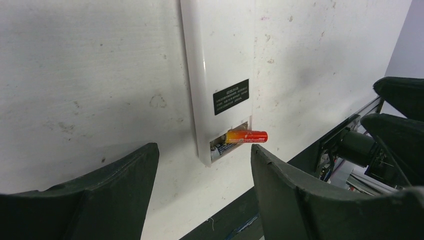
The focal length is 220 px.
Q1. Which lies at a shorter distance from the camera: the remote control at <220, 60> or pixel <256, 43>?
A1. It's the remote control at <220, 60>.

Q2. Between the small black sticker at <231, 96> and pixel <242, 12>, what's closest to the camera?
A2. Pixel <242, 12>, I think.

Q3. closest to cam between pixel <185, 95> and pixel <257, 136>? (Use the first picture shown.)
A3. That would be pixel <185, 95>.

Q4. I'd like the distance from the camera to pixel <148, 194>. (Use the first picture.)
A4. 129mm.

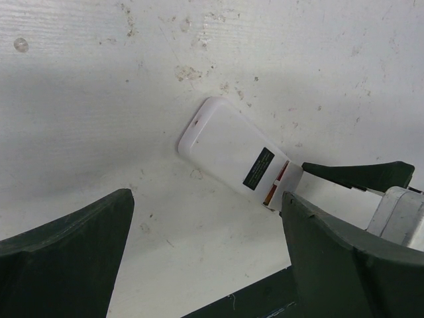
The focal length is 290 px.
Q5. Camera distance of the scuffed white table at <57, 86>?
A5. Its depth is about 168mm.

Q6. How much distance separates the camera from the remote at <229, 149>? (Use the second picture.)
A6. Looks like 233mm.

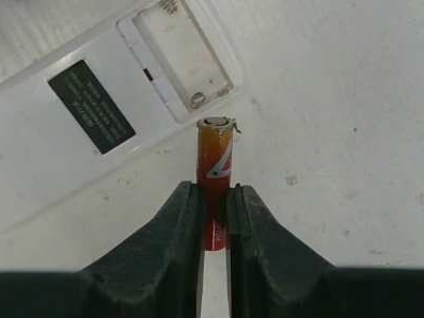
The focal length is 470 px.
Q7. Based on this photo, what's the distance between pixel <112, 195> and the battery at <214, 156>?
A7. ~99mm

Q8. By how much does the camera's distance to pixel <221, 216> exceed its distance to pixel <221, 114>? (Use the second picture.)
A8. About 42mm.

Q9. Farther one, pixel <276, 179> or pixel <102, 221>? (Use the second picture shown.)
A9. Pixel <276, 179> is more distant.

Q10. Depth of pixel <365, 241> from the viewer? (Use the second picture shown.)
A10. Its depth is about 80mm.

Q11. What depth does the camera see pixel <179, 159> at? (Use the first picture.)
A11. Depth: 174mm.

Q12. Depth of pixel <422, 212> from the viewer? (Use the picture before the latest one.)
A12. 118mm.

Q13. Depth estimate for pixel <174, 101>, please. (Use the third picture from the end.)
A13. It's roughly 151mm from the lens.

